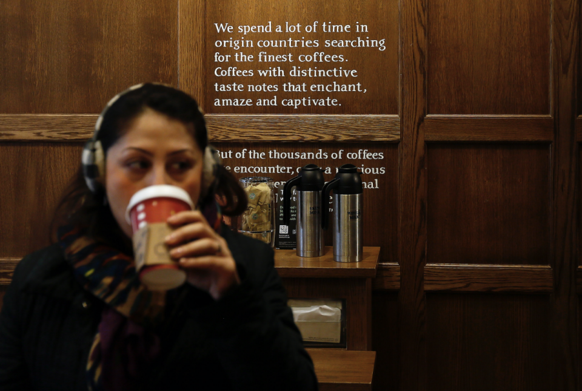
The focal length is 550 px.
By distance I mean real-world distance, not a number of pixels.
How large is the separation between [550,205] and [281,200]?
1.25 metres

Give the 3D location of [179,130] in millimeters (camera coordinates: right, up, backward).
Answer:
(-208, 120, -1015)

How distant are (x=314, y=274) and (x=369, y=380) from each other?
47 centimetres

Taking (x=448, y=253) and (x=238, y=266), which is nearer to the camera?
(x=238, y=266)

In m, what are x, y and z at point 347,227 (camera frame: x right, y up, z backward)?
(0.24, -0.14, -2.31)

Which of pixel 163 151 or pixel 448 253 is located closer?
pixel 163 151

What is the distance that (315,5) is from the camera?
8.41 ft

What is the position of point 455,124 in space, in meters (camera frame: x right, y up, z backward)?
(0.76, 0.33, -2.51)

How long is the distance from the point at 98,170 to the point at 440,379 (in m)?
2.11

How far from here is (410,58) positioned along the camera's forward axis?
252 cm

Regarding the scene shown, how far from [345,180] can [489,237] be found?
79 centimetres

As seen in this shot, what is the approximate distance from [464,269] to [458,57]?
0.98m

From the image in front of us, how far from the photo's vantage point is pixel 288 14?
258 centimetres

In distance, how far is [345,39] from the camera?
8.44ft

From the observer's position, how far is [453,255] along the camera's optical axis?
2.57 meters

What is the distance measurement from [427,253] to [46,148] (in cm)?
190

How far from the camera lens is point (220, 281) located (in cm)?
89

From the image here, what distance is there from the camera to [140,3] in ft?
8.54

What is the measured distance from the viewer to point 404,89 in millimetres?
2533

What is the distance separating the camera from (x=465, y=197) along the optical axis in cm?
255
